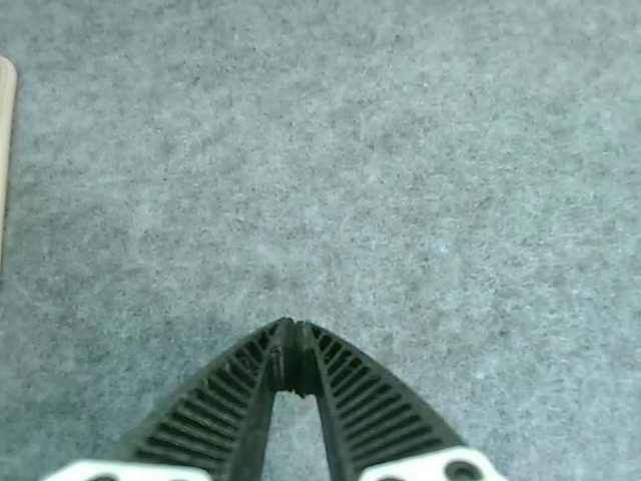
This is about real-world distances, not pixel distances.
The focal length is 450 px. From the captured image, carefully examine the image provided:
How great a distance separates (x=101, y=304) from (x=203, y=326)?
4.2 cm

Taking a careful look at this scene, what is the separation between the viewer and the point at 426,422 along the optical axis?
0.281 ft

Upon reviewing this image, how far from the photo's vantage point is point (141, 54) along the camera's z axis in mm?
228

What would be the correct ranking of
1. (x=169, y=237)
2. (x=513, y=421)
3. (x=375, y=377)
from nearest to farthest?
(x=375, y=377)
(x=513, y=421)
(x=169, y=237)

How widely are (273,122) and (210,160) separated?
3.4cm

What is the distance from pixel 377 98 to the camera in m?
0.212

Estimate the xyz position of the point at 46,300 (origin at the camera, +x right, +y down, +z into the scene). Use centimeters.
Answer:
(-11.1, 2.4, 18.0)

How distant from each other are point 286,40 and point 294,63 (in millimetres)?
16

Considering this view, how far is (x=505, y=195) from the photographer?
191mm

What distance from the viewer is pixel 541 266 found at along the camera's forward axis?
0.178m

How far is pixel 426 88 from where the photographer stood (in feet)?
0.700

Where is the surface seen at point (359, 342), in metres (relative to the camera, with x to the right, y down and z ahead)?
(0.012, 0.038, 0.170)

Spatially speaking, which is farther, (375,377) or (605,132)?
(605,132)

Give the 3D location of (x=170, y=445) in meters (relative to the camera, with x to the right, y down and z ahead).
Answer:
(-0.028, 0.037, 0.082)

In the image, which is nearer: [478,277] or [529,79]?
[478,277]

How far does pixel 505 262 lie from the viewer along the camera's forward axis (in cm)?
18.0

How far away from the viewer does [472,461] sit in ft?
0.238

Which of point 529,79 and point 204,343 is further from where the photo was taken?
point 529,79

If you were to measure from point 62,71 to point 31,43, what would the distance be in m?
0.032

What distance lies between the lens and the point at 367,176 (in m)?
0.196

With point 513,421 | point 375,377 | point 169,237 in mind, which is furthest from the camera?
point 169,237

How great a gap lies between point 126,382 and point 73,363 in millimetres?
23

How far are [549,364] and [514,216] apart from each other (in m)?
0.059
